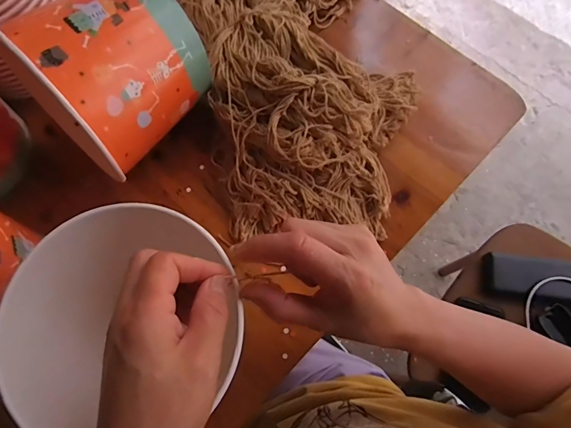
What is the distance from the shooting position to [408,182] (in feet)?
1.339

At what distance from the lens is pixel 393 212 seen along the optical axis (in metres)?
0.399

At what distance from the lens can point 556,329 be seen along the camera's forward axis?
622 millimetres

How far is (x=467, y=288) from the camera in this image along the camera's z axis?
25.96 inches

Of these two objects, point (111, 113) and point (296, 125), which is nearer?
point (111, 113)

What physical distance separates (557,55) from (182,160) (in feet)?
4.614

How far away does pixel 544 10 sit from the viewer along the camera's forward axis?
4.839 ft

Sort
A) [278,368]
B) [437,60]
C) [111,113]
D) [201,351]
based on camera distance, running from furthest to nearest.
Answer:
[437,60], [278,368], [111,113], [201,351]

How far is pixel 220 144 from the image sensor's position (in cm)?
41.8

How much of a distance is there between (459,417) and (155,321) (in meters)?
0.307

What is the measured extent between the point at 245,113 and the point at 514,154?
105.4 centimetres

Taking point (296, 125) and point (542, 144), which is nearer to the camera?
point (296, 125)

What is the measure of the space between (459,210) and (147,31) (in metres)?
1.034

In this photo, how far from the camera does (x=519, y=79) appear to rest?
1223mm

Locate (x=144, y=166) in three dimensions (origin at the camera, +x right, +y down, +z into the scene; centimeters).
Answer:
(-15.9, -5.3, 41.7)

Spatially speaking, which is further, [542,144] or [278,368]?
[542,144]

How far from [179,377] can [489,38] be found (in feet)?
4.755

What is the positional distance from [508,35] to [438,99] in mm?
1083

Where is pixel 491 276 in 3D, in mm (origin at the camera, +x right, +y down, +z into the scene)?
(351, 107, 646)

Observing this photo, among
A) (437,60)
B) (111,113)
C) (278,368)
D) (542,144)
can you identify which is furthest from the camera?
(542,144)

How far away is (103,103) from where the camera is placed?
0.987 ft

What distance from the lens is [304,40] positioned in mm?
386

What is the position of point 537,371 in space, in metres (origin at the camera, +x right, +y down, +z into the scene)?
(0.202, 0.127, 0.303)
